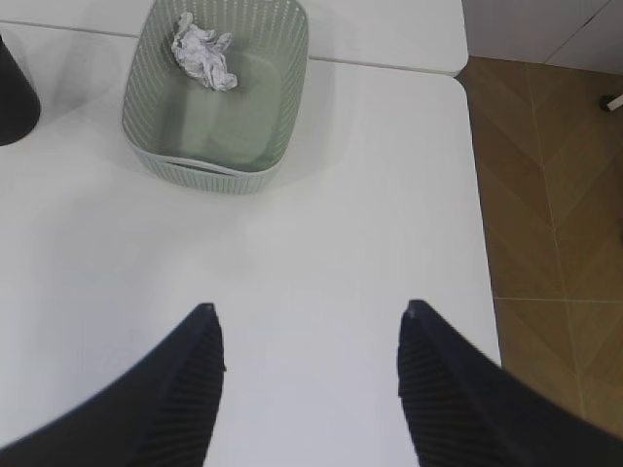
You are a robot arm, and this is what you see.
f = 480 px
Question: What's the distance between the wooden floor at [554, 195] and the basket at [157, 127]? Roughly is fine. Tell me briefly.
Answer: About 124 centimeters apart.

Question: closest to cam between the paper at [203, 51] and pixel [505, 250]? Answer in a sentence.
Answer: That would be the paper at [203, 51].

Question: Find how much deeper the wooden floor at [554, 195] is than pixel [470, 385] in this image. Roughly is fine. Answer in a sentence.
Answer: The wooden floor at [554, 195] is farther by 132 centimeters.

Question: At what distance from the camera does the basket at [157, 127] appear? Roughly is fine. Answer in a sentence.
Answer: Its depth is about 50 centimeters.

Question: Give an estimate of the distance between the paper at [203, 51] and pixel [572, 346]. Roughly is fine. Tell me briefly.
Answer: approx 122 centimeters

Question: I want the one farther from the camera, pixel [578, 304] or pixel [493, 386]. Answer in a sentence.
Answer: The more distant is pixel [578, 304].

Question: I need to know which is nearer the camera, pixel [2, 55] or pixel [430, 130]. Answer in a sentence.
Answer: Pixel [2, 55] sits closer.

